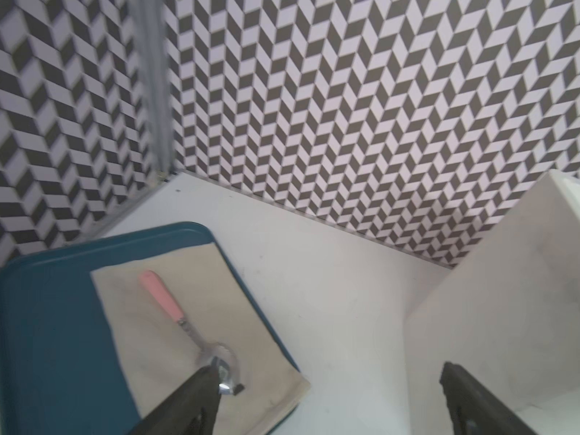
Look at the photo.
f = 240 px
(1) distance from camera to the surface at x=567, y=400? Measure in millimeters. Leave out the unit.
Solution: 133
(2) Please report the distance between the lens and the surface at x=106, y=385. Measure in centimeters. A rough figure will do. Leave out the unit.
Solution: 26
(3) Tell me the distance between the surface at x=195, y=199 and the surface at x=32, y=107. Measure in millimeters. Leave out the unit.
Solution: 227
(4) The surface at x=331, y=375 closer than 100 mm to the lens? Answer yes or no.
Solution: No.
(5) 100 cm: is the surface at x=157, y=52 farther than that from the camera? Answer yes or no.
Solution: No.
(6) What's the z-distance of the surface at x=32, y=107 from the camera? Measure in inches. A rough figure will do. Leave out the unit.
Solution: 12
